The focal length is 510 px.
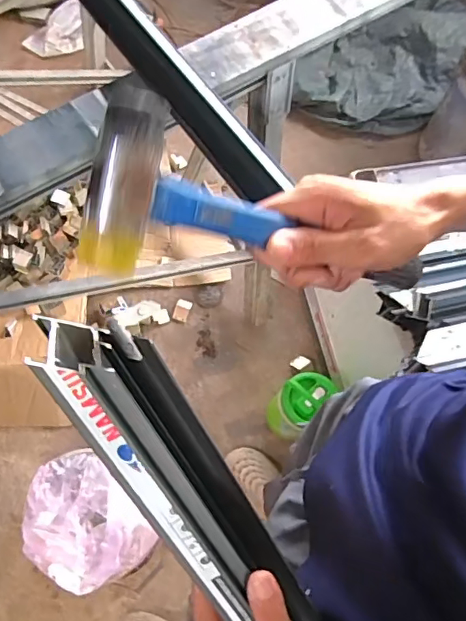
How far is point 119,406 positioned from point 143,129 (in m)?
0.14

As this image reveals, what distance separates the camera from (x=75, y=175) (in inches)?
30.76

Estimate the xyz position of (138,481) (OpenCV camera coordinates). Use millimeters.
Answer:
(-53, 92, 268)

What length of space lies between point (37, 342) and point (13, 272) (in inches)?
8.49

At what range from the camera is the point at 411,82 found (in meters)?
1.74

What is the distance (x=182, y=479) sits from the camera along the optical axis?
306 millimetres

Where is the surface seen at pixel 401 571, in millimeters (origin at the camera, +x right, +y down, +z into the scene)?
(104, 170, 352)

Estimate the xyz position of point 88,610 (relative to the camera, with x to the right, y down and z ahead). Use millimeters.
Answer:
(-365, 740, 1204)

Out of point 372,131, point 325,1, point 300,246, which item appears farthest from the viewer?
point 372,131

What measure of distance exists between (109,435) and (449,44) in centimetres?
183.9

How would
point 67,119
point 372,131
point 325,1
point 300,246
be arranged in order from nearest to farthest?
point 300,246 < point 67,119 < point 325,1 < point 372,131

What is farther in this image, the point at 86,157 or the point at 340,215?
the point at 86,157

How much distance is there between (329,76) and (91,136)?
122.4 cm

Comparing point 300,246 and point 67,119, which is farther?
point 67,119

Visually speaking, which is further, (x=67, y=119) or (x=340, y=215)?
(x=67, y=119)

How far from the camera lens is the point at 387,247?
0.34 metres

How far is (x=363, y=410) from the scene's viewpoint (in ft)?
1.86

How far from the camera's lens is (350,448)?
1.718 ft

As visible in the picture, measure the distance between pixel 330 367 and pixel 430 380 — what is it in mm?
922

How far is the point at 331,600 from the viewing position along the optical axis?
1.442ft

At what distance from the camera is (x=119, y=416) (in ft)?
0.83

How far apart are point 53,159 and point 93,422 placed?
615 millimetres

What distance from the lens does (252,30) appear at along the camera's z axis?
0.86 m
